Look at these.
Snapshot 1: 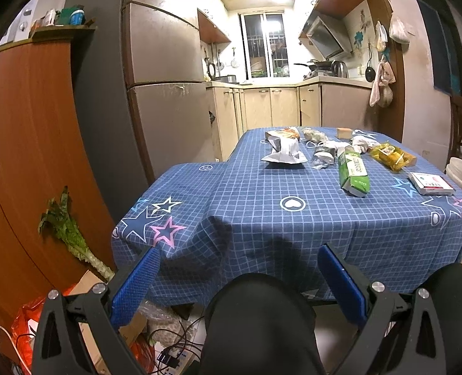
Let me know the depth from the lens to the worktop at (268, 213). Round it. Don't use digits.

Ten inches

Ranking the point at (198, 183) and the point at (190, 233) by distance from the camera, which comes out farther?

The point at (198, 183)

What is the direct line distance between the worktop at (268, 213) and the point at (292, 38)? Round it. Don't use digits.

One hundred thirty-nine inches

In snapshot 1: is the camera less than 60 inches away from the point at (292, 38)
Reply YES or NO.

NO

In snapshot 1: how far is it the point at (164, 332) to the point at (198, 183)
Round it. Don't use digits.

Twenty inches

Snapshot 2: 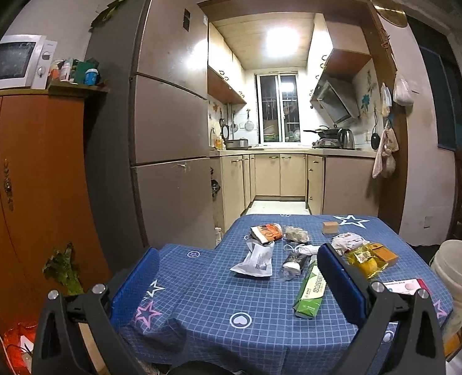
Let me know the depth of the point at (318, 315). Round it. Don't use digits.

Ten inches

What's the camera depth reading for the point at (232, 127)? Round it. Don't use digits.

One hundred thirty-one inches

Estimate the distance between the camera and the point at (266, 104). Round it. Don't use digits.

One hundred twenty-eight inches

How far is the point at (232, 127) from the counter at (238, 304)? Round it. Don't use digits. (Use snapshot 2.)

One hundred twenty-nine inches

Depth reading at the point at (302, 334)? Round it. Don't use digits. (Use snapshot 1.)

Six inches

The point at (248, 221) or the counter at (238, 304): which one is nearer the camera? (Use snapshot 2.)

The counter at (238, 304)

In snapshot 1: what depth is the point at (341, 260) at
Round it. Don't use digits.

Three inches

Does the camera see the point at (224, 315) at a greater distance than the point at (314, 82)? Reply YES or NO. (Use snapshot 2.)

NO

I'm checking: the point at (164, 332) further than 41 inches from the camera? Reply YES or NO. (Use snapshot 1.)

NO

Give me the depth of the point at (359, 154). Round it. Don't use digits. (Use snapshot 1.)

Thirteen inches

